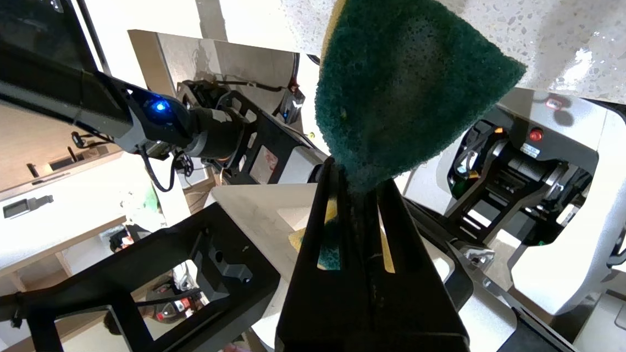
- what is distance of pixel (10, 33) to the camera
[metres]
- 1.020 metres.
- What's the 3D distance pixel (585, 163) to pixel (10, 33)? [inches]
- 60.1 inches.
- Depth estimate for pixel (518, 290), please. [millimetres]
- 1007 millimetres.
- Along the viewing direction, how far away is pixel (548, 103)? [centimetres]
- 76.6 centimetres.
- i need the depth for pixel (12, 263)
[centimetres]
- 266.8 centimetres.
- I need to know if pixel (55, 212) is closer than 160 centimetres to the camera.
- No.
